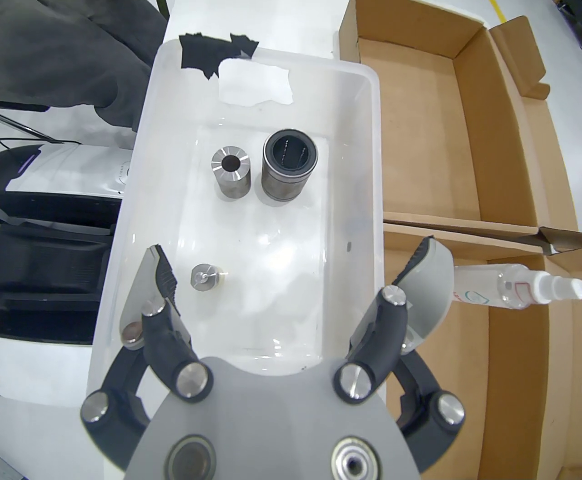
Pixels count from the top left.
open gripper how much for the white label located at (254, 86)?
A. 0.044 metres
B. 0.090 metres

A. 0.044 metres

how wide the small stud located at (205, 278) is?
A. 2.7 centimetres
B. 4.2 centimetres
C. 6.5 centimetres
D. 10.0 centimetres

A. 2.7 centimetres

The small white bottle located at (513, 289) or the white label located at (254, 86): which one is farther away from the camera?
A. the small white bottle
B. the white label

B. the white label

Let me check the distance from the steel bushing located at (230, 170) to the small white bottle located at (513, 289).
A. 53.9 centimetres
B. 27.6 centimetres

B. 27.6 centimetres

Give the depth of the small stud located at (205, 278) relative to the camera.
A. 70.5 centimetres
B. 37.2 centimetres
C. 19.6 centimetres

C. 19.6 centimetres

